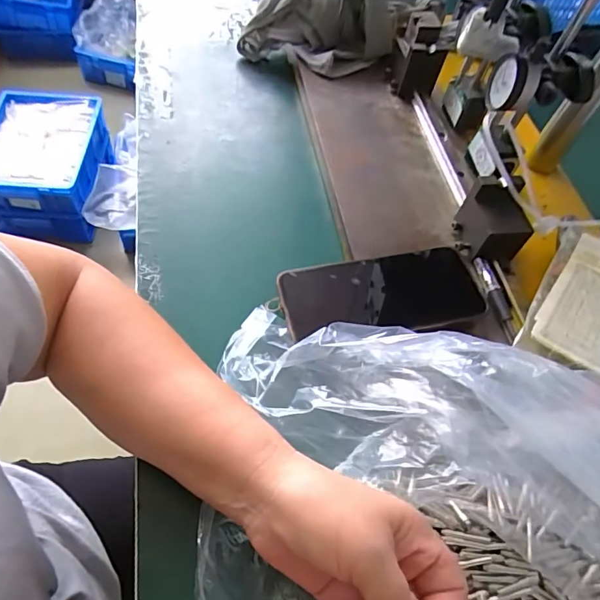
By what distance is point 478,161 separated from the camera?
50.3 cm

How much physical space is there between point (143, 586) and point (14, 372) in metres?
0.160

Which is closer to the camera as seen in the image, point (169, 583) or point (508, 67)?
point (169, 583)

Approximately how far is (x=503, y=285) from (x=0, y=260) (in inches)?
14.72

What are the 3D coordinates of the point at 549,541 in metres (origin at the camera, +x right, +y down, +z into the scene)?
(0.159, 0.157, 0.292)

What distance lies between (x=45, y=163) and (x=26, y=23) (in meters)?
0.972

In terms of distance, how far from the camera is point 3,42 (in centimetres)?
198.7

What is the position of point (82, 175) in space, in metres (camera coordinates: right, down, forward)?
(-0.634, -0.349, 1.329)

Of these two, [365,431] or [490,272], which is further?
[490,272]

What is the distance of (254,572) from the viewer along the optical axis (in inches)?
10.56

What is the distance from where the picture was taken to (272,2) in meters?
0.601

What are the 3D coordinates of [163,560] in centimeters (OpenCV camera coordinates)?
(-8.8, 16.8, 26.7)

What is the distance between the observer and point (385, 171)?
0.491 metres

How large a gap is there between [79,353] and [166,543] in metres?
0.135

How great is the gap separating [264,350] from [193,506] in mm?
132

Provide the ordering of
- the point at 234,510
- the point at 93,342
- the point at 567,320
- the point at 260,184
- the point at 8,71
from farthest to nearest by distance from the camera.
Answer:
the point at 8,71
the point at 260,184
the point at 567,320
the point at 93,342
the point at 234,510

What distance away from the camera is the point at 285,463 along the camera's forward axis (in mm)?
242

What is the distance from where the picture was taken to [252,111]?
0.569 metres

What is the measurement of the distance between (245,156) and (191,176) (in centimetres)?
6.5

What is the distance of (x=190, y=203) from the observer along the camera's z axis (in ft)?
1.530

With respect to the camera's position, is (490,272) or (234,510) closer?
(234,510)

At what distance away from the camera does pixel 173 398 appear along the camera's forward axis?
26.5 cm

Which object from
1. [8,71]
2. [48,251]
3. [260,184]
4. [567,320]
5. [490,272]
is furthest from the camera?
[8,71]
